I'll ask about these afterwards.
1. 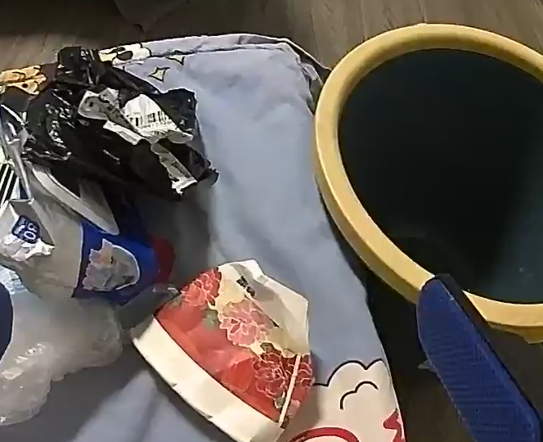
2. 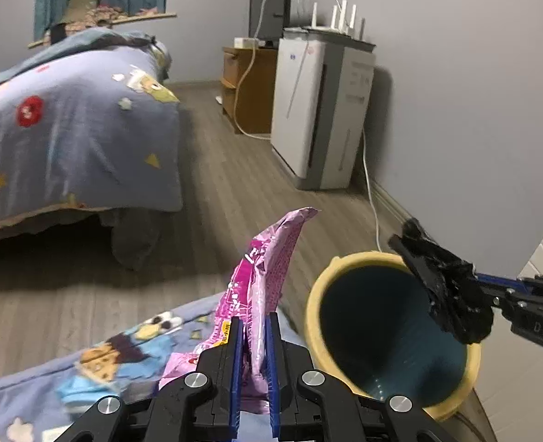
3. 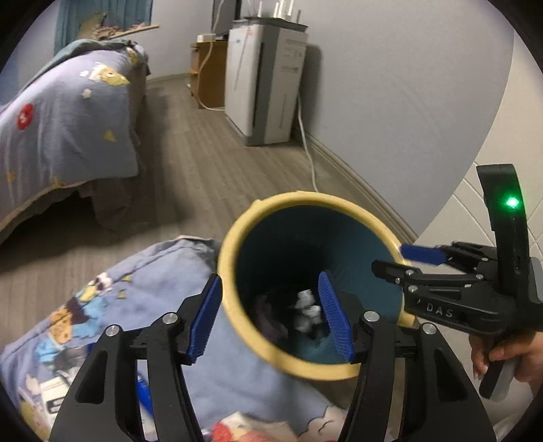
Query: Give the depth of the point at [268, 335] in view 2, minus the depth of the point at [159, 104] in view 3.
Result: -121.6 cm
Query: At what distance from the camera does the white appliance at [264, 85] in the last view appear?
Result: 71.6 cm
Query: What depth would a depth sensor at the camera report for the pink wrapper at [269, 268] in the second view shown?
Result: 13.3 cm
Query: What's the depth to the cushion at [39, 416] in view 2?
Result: 17.9 cm
